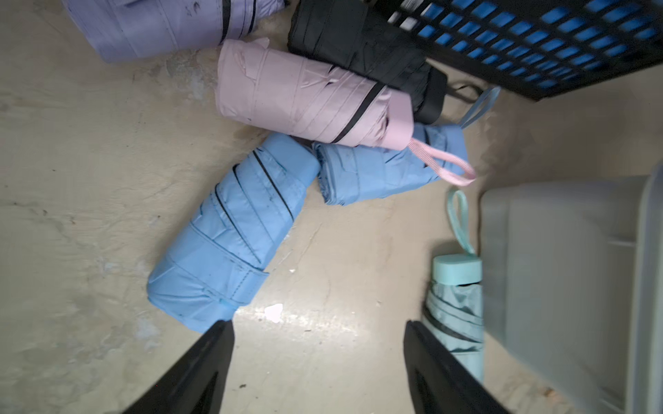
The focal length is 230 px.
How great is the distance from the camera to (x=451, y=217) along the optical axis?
274 millimetres

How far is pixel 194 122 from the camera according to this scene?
7.75 inches

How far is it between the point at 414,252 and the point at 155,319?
0.262 metres

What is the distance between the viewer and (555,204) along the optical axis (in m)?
0.216

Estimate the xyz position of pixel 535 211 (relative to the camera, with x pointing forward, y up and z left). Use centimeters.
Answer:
(22.9, -1.0, -21.3)

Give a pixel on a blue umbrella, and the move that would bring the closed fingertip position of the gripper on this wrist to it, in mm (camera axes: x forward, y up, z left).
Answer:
(229,236), offset (78, 26, 68)

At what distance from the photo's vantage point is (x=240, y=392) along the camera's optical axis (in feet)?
0.731

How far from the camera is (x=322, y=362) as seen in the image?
0.801 feet

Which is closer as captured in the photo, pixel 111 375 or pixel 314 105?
pixel 314 105

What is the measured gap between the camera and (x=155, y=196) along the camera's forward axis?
193mm

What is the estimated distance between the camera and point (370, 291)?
255 mm

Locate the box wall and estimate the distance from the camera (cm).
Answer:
[556,269], 21.4 cm

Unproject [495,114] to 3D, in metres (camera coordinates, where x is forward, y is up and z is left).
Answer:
(0.287, 0.101, -0.217)

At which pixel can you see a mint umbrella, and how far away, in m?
(453,304), 0.252 m

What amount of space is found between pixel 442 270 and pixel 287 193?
0.190 m

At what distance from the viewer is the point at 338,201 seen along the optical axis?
203 mm

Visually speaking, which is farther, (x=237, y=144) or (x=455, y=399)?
(x=237, y=144)

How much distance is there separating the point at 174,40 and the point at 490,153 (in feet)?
1.131

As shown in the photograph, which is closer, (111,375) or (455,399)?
(455,399)

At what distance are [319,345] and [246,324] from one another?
79 millimetres
